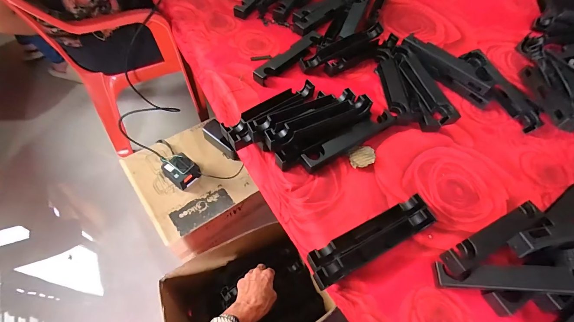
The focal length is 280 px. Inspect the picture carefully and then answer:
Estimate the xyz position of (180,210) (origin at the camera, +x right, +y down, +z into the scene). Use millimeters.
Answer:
(-288, 135, 768)

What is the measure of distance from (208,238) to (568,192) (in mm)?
793

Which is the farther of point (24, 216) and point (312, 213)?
point (24, 216)

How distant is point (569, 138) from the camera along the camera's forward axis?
0.55 metres

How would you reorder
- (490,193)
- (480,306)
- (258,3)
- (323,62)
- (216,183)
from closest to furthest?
(480,306), (490,193), (323,62), (258,3), (216,183)

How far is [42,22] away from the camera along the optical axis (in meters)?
0.72

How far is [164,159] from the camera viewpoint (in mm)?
833

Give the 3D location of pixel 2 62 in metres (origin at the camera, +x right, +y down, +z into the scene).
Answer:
(-1.444, -0.498, 1.442)

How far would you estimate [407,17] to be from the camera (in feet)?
2.51

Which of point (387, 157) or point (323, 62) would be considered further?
point (323, 62)

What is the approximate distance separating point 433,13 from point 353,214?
0.65 m

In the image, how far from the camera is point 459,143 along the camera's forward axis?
1.758 ft

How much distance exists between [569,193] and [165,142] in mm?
951

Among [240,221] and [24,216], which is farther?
[24,216]

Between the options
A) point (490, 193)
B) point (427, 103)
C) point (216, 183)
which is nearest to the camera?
point (490, 193)

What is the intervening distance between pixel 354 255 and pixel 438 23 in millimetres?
667

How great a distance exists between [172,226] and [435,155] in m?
0.64

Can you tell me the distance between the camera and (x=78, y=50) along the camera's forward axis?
0.80 metres

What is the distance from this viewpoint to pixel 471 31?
2.453 ft

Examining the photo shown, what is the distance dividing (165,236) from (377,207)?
544mm

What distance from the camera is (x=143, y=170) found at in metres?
0.83

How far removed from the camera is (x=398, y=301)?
0.37 meters

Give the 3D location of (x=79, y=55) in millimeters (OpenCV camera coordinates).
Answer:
(-591, -302, 810)
